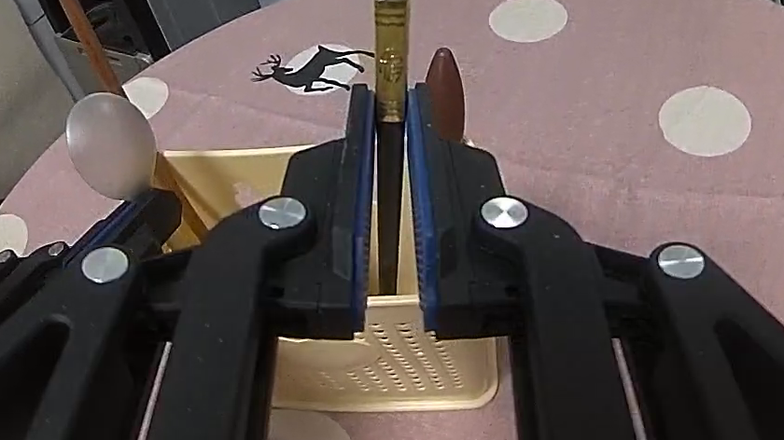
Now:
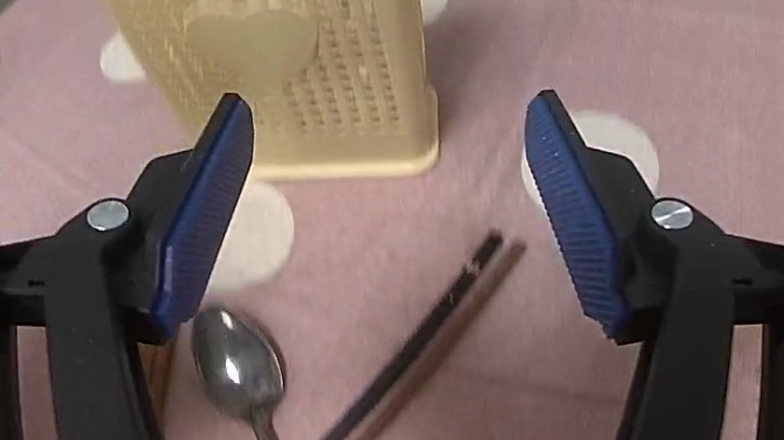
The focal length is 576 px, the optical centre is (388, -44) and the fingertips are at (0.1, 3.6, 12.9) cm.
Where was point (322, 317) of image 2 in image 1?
out of view
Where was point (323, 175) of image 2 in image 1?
[383, 410]
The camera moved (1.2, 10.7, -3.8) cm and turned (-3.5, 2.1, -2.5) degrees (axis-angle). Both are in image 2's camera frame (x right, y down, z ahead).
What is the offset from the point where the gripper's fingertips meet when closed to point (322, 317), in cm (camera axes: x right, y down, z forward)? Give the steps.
In image 1: out of view, so can't triangulate
Estimated depth ≈ 21.5 cm
Right of the camera ≈ -2.9 cm
Down from the camera ≈ 15.8 cm
From the fingertips = (right, down, depth) - fingertips = (-2.9, 15.8, 21.5) - (0.1, 3.6, 12.9) = (-3.0, 12.2, 8.6) cm
Would the fingertips close on that exact spot? no
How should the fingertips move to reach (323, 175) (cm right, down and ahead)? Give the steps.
In image 1: (383, 410)
Lens distortion: too large to triangulate
Estimated depth ≈ 28.2 cm
Right of the camera ≈ -3.4 cm
Down from the camera ≈ 11.4 cm
From the fingertips = (right, down, depth) - fingertips = (-3.4, 11.4, 28.2) - (0.1, 3.6, 12.9) = (-3.5, 7.8, 15.3) cm
Would the fingertips close on that exact spot? no
